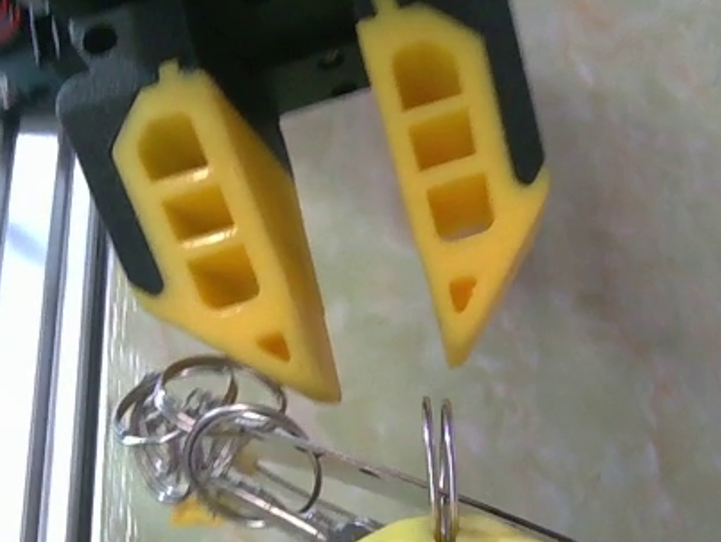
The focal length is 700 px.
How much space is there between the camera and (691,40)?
43.1 cm

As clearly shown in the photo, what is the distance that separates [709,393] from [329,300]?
0.200 meters

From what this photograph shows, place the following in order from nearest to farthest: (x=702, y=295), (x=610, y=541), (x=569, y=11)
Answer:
(x=610, y=541) < (x=702, y=295) < (x=569, y=11)

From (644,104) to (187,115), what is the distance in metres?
0.359

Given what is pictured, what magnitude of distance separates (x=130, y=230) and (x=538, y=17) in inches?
14.79

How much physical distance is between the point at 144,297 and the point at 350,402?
0.219 meters

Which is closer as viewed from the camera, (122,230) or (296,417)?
(122,230)

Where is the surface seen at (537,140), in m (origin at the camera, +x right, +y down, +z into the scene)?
(0.030, -0.022, 0.117)

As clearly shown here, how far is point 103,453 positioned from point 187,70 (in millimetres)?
248

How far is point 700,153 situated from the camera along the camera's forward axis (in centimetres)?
39.8

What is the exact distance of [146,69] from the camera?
12.3cm

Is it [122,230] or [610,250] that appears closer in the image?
[122,230]

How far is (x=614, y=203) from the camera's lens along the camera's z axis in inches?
15.05

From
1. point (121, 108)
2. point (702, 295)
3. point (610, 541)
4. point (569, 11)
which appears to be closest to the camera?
point (121, 108)

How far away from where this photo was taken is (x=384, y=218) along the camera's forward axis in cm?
37.4

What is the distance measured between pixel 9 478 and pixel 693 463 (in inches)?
12.47

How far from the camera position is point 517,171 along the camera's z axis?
118 mm

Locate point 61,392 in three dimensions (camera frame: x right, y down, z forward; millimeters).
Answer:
(-137, 56, 336)

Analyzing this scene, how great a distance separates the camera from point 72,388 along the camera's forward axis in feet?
1.105

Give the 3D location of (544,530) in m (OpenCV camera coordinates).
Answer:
(0.085, 0.120, 0.313)

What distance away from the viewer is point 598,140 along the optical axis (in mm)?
398

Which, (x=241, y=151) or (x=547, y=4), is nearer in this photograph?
(x=241, y=151)

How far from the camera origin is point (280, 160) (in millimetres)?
164
